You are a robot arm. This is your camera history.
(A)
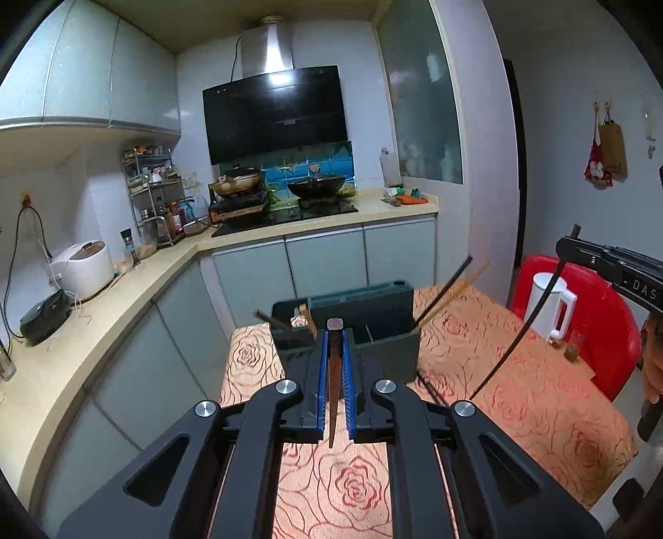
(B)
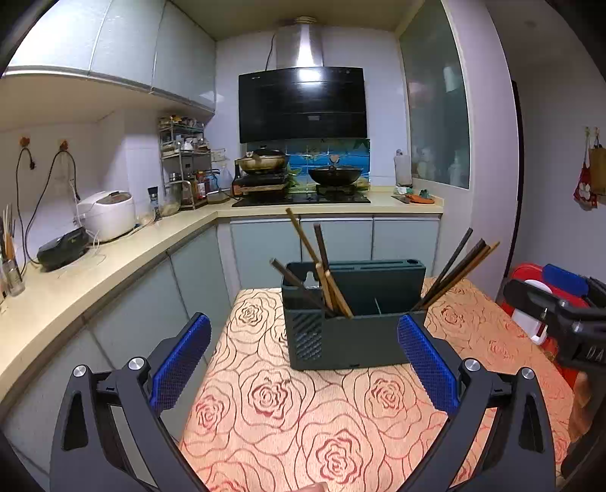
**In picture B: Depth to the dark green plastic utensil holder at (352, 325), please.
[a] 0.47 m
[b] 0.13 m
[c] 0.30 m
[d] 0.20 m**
c

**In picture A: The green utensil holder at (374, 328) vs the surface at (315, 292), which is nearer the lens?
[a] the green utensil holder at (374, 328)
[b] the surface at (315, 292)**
a

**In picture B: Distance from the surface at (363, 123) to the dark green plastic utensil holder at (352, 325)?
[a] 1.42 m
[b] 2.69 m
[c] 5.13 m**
a

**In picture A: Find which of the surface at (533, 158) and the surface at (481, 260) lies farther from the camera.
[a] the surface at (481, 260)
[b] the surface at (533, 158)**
b

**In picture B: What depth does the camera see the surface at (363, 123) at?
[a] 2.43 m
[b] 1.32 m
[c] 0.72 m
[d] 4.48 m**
b

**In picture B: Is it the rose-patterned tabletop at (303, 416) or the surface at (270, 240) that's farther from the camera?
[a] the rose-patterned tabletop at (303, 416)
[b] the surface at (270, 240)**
b

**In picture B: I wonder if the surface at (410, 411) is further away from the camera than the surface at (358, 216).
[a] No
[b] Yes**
a

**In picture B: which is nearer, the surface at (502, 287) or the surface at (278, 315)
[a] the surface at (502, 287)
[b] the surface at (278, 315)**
b

